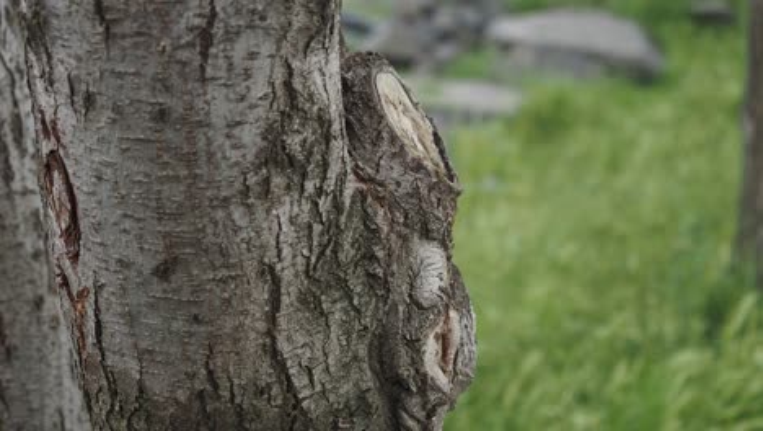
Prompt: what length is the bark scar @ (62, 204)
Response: around 0.11 m

